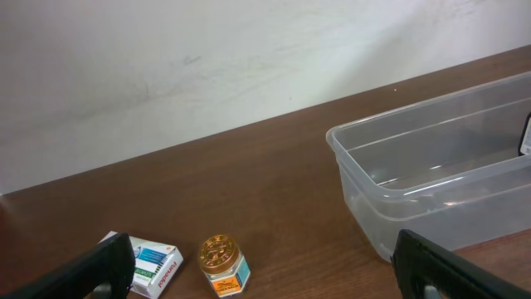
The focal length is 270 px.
[request] Does a forward move of 2.4 inches leave the gripper's fingertips short of the jar? Answer yes or no.
[reply] yes
[request] In the picture, does the path from the box @ (158,256) to the container @ (436,173) go down or up?
[reply] up
[request] quick one: in the image, would the jar go down or up to get to the container @ (436,173)?
[reply] up
[request] To reach the container @ (436,173), does the box @ (158,256) need to go left or right, judging by the image?
[reply] right
[request] Are the fingertips left or right of the yellow label from this viewpoint?
[reply] right
